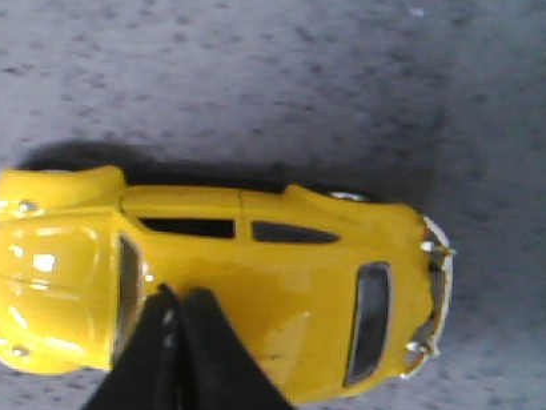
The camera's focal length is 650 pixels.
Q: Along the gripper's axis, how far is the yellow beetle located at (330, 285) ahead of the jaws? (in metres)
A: 0.011 m ahead.
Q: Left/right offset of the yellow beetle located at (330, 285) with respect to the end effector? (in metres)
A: Looks like 0.028 m to the right.
